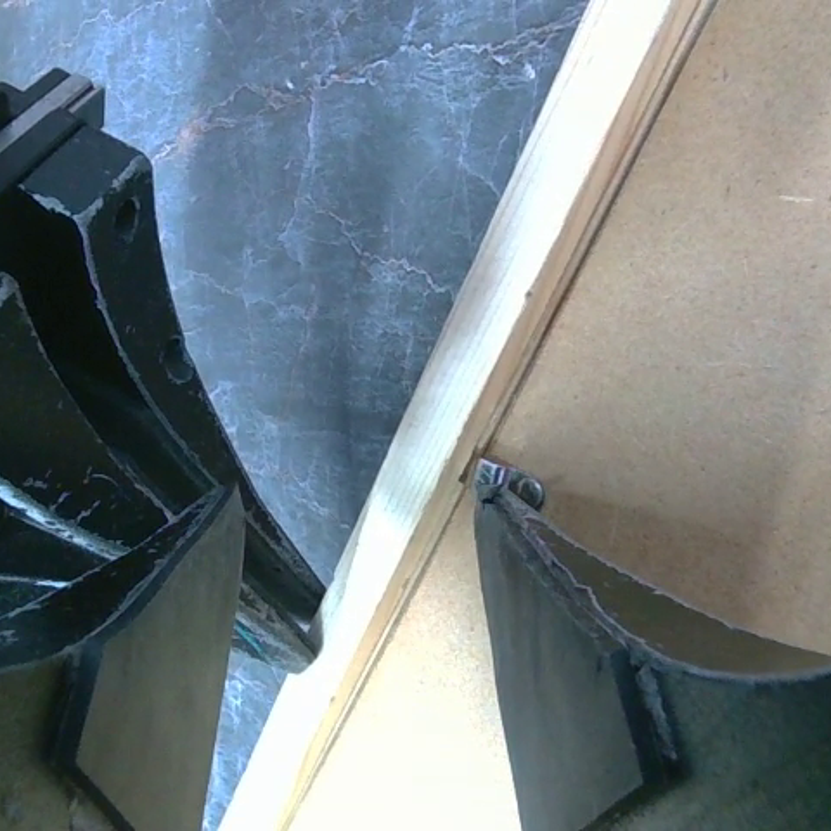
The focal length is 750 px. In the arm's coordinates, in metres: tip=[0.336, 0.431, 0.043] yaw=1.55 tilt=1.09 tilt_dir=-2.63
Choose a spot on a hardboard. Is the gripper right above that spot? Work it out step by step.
Hardboard: pixel (805, 423)
Spot straight below the gripper: (407, 495)
Offset right in the image ~ 0.075 m
Offset up in the image ~ 0.017 m
Image right, in the arm's axes = (cos(yaw), sin(yaw)) = (cos(1.55), sin(1.55)) = (0.021, 1.000)
Image up, in the arm's axes = (-sin(yaw), cos(yaw)) = (-1.000, 0.021)
Move = offset right * image right + offset up * image up = 0.075 * (0.021, 1.000) + 0.017 * (-1.000, 0.021) = (-0.015, 0.075) m
New position = tip + move = (0.336, 0.431) + (-0.015, 0.075) = (0.321, 0.506) m
Length of the move = sqrt((-0.015)**2 + 0.075**2) = 0.076 m
Lined up (within 0.02 m)? 0.076 >= 0.02, so no
